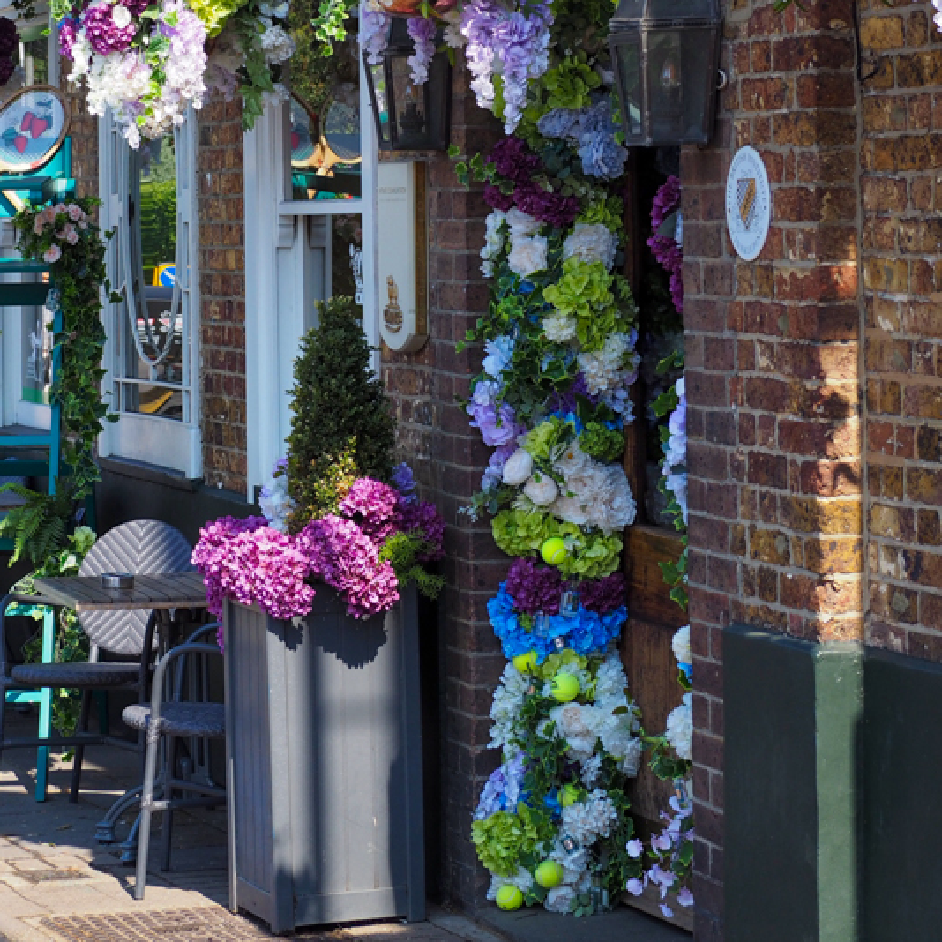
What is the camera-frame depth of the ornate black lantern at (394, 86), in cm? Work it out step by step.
Edge pixels: (402, 16), (397, 151)
Actual size across the view ≈ 37.5 cm
Apparent size = √((402 − 397)² + (151 − 16)²) = 135 px
Focal length ≈ 2220 px
Distance from the camera = focal length × actual size / apparent size = 2220 × 37.5 / 135 = 616.7 cm
